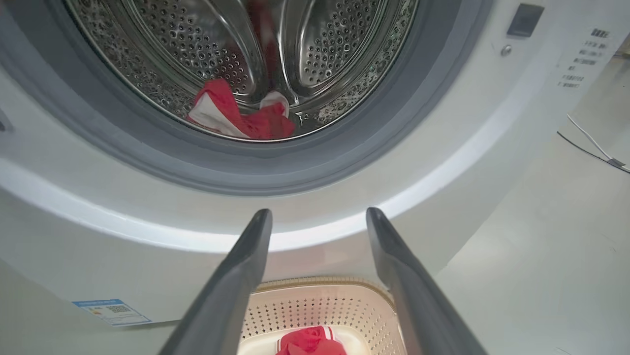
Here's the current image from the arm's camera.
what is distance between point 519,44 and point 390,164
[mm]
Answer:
About 127 millimetres.
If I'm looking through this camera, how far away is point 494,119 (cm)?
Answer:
About 20.1 centimetres.
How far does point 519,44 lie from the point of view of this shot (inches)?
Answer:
About 6.4 inches.
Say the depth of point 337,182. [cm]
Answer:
About 23.6 centimetres.
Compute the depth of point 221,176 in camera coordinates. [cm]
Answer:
About 21.7 centimetres.
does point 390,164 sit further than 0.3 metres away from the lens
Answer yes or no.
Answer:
No.
